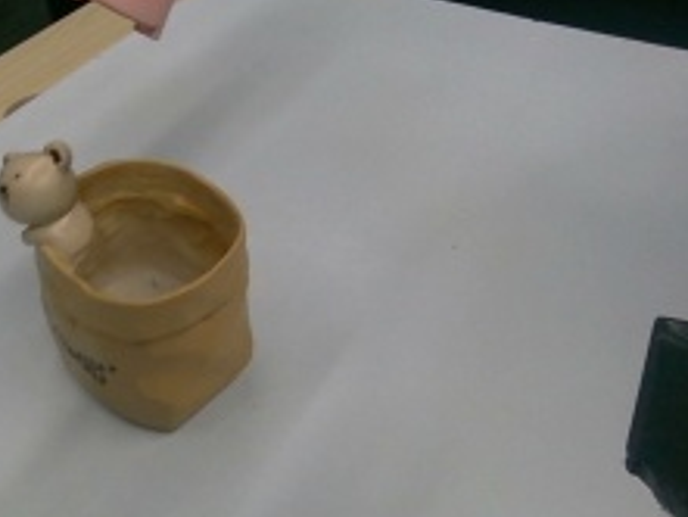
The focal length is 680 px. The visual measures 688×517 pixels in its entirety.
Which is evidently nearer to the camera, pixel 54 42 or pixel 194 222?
pixel 194 222

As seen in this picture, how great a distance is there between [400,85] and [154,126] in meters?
0.162

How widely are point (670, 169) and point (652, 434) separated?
0.357 metres

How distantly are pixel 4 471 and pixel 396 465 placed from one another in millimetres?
151

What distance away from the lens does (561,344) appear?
31.3cm

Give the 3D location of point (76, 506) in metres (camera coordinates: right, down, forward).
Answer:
(-0.098, 0.091, 0.233)

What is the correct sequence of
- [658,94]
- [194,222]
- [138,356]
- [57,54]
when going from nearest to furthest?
[138,356]
[194,222]
[658,94]
[57,54]

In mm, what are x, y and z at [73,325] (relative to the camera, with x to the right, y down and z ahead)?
(-95, 23, 226)

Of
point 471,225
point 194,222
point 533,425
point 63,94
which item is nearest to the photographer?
point 194,222

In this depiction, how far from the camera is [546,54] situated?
494mm

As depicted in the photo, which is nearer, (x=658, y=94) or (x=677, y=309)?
(x=677, y=309)

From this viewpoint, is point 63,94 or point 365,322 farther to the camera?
point 63,94

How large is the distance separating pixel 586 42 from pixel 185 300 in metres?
0.401

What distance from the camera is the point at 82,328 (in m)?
0.222

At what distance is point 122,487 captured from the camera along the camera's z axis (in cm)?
24.1

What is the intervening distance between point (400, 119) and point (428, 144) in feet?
0.096

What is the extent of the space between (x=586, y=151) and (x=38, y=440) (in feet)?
1.101

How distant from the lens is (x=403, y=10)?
0.531m

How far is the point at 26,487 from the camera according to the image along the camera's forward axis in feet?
0.774

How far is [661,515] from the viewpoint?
0.849ft

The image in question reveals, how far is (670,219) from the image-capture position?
380mm

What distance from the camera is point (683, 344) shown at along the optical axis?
86 millimetres

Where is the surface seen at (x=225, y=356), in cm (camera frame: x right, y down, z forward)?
(-4.5, 3.7, 25.1)
